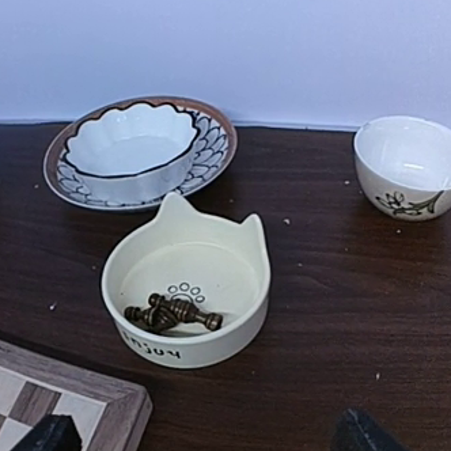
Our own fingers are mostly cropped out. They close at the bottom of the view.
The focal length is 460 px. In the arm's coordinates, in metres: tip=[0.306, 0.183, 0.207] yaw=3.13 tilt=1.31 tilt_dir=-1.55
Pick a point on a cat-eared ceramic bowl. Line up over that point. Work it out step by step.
Cat-eared ceramic bowl: at (232, 333)
Where the gripper would land: below the image
Error right in the image ~ 0.001 m
Error up in the image ~ 0.140 m
Image right, in the arm's axes = (cos(yaw), sin(yaw)) = (cos(3.13), sin(3.13)) = (-1.000, 0.012)
Image up, in the arm's axes = (-sin(yaw), cos(yaw)) = (-0.012, -1.000)
Move = error right * image right + error up * image up = 0.001 * (-1.000, 0.012) + 0.140 * (-0.012, -1.000) = (-0.003, -0.140) m
Goal = tip + move = (0.306, 0.183) + (-0.003, -0.140) = (0.303, 0.043) m
Length of the move = sqrt((-0.003)**2 + (-0.140)**2) = 0.140 m
Already lined up (within 0.02 m)? 0.140 >= 0.02, so no
